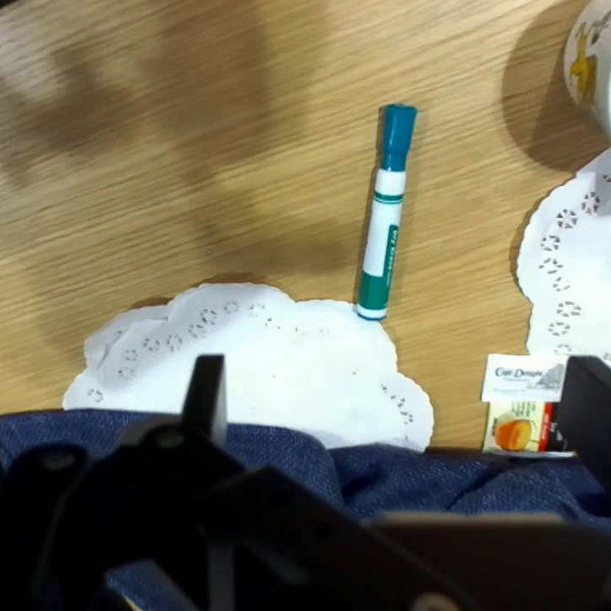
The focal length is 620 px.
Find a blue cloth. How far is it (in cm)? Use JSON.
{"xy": [448, 479], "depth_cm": 45.0}
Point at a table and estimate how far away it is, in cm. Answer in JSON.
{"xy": [24, 255], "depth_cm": 40.1}
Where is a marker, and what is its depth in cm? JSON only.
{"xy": [383, 221], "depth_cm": 36.1}
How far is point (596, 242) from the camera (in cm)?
37.8
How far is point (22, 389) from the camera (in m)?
0.46
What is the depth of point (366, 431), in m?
0.46
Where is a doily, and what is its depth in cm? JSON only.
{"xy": [278, 356], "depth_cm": 42.9}
